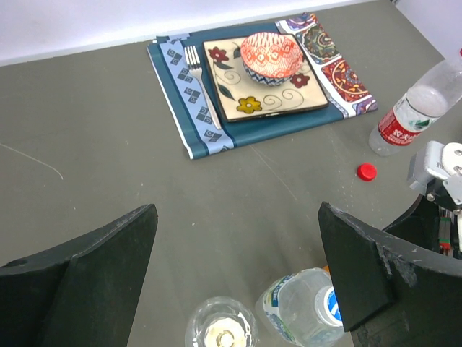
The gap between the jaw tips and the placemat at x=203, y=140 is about 36.2 centimetres.
